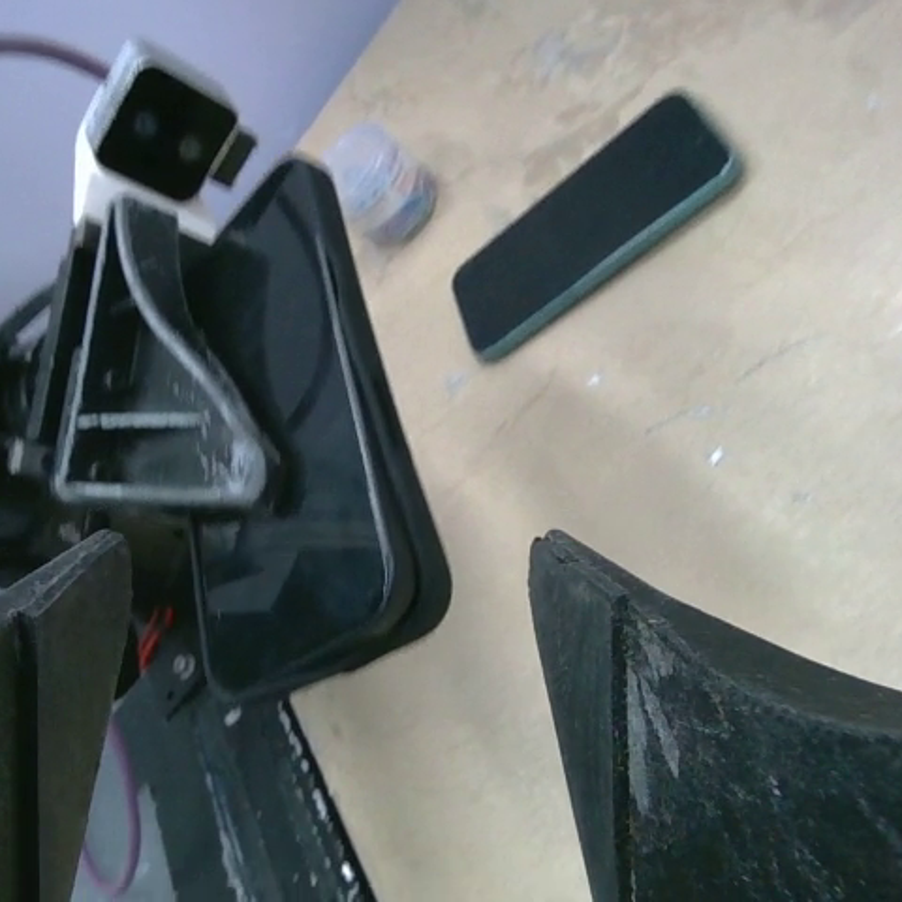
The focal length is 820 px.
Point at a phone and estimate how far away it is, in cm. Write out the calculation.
Position in the image: (664, 170)
Edges: (464, 328), (713, 129)
Size in pixels = √((713 - 464)² + (328 - 129)²) = 319 px
Physical size ≈ 14.4 cm
Depth = focal length × physical size / size in pixels = 820 × 14.4 / 319 = 37.0 cm
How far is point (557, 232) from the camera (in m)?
0.405
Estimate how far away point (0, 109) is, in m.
0.614
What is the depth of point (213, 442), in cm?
22.0
